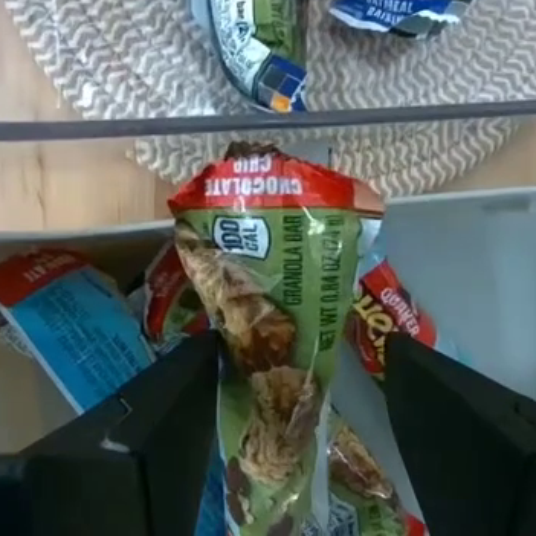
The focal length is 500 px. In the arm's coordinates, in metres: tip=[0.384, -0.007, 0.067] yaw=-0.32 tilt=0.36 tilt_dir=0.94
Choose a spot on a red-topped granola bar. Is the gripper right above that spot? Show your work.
Red-topped granola bar: at (272, 316)
Spot straight below the gripper: (301, 352)
Offset right in the image ≈ -0.009 m
Offset up in the image ≈ 0.011 m
Image right, in the arm's axes = (cos(yaw), sin(yaw)) = (cos(-0.32), sin(-0.32)) = (0.949, -0.315)
Image up, in the arm's axes = (-sin(yaw), cos(yaw)) = (0.315, 0.949)
Move = offset right × image right + offset up × image up = -0.009 × (0.949, -0.315) + 0.011 × (0.315, 0.949) = (-0.005, 0.013) m
Target = tip + move = (0.384, -0.007) + (-0.005, 0.013) = (0.379, 0.006) m
Length of the move = √((-0.005)² + 0.013²) = 0.014 m
Lined up (within 0.02 m)? 0.014 < 0.02, so yes
